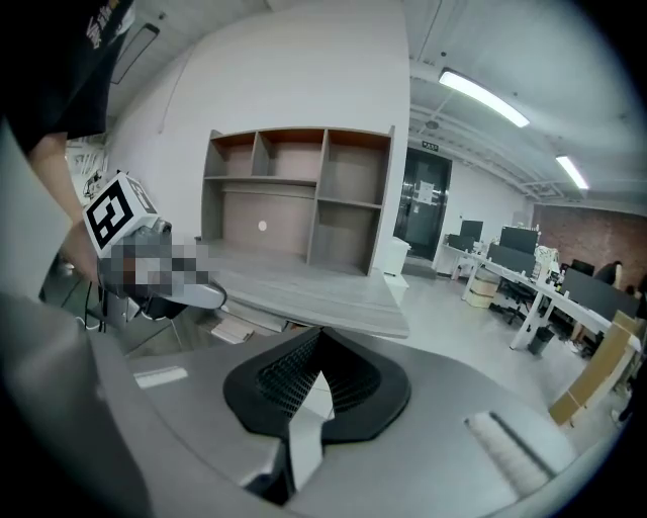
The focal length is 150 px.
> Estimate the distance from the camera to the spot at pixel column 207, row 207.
70.3 cm.
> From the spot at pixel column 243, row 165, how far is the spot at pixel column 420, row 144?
321.7 cm.
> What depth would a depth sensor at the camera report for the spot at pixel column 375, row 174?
61.2 cm.
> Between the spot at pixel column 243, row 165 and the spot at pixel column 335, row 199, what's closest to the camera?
The spot at pixel column 335, row 199.
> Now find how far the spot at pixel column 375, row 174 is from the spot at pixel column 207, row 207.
87.6 cm.
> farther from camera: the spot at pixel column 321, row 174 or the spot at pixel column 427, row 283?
The spot at pixel column 427, row 283.
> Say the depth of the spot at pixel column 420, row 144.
228.2 cm.
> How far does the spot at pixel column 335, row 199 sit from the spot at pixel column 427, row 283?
284.6 cm.
